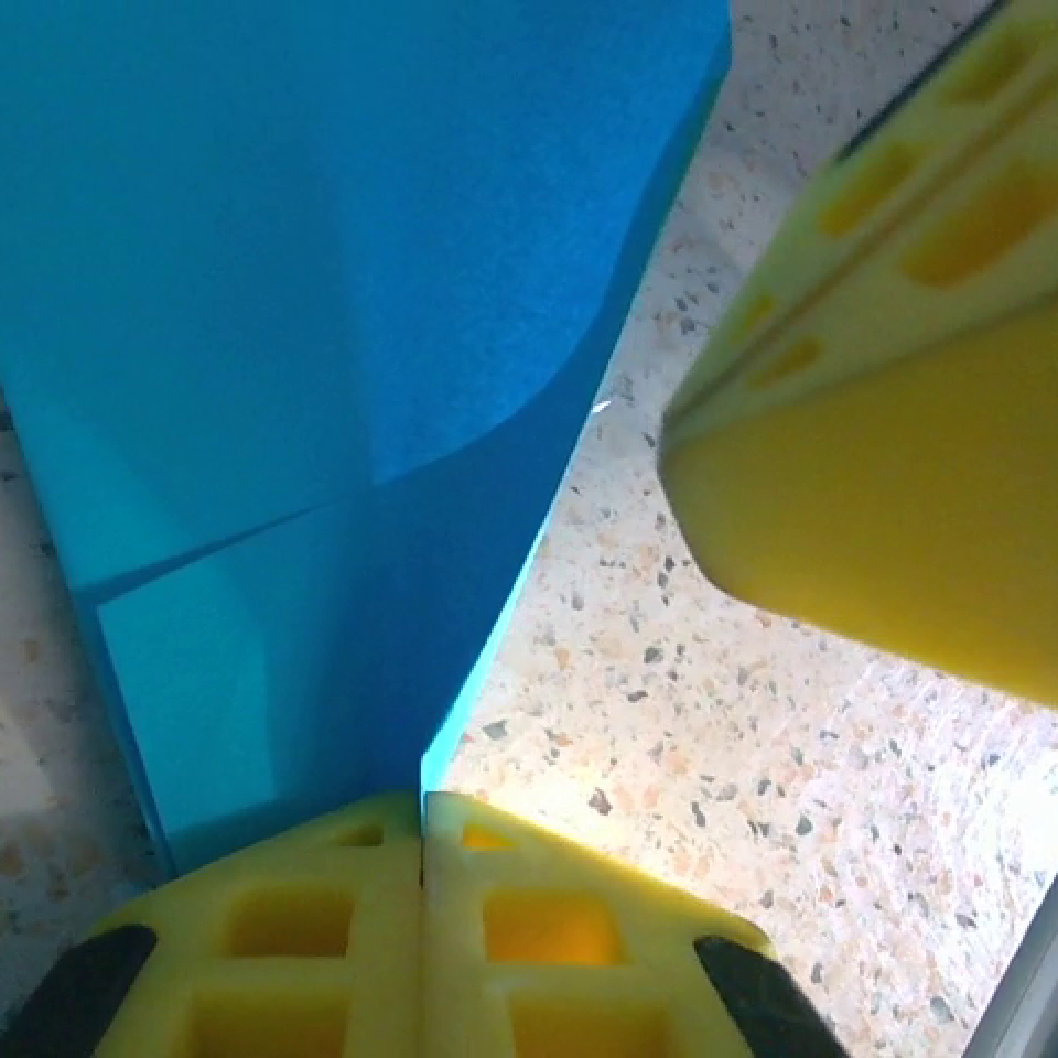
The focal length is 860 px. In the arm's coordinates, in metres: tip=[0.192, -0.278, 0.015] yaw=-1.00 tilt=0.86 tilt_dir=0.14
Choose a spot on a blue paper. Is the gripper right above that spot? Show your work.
Blue paper: pixel (305, 258)
Where the gripper would land: (401, 840)
Offset right in the picture ≈ -0.017 m
Offset up in the picture ≈ 0.068 m
Picture right, in the arm's axes = (cos(yaw), sin(yaw)) = (cos(-1.00), sin(-1.00)) = (0.540, -0.841)
Picture up, in the arm's axes = (-sin(yaw), cos(yaw)) = (0.841, 0.540)
Move = offset right × picture right + offset up × picture up = -0.017 × (0.540, -0.841) + 0.068 × (0.841, 0.540) = (0.048, 0.051) m
Goal = tip + move = (0.192, -0.278) + (0.048, 0.051) = (0.240, -0.227) m
Length of the move = √(0.048² + 0.051²) = 0.070 m
Lined up (within 0.02 m)? 0.070 ≥ 0.02, so no
